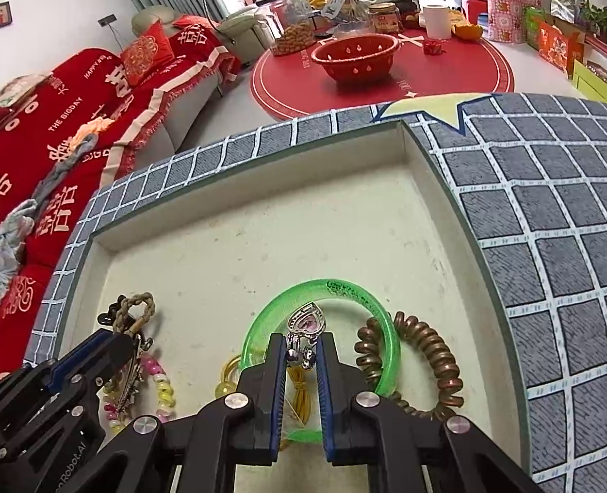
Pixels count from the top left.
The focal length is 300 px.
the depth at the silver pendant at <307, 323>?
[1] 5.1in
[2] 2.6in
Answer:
1
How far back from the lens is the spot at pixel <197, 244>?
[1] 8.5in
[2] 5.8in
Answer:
1
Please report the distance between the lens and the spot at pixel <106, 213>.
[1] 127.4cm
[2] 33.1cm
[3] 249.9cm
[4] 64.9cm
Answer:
2
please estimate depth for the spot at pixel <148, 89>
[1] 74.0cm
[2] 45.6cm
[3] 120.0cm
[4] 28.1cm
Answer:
3
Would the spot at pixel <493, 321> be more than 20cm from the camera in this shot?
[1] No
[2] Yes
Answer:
1
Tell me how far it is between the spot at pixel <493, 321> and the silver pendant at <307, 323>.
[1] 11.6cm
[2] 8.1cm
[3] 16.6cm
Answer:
2
